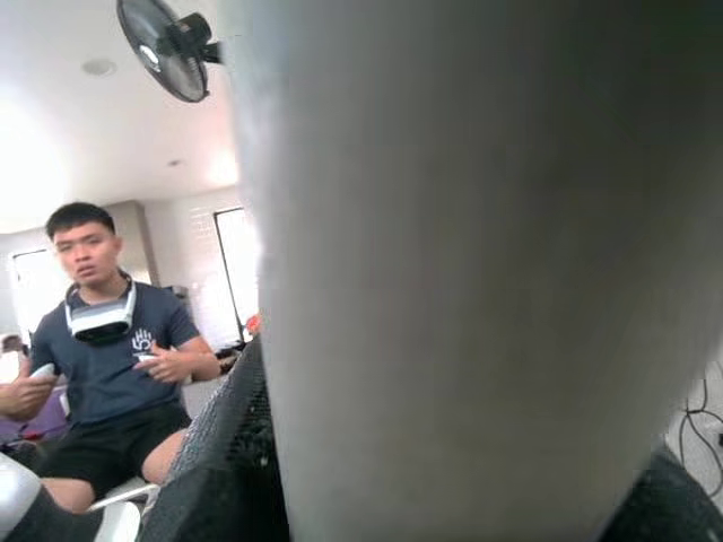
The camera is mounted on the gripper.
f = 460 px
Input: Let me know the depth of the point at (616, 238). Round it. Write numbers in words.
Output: Four centimetres.
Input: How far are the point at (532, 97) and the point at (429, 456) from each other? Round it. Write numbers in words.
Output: Four centimetres.
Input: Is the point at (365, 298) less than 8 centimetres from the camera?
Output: Yes.
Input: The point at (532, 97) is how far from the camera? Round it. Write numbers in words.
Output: Four centimetres.
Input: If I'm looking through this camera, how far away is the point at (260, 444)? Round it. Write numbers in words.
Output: Six centimetres.
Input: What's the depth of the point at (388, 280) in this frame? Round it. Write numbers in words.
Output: Five centimetres.
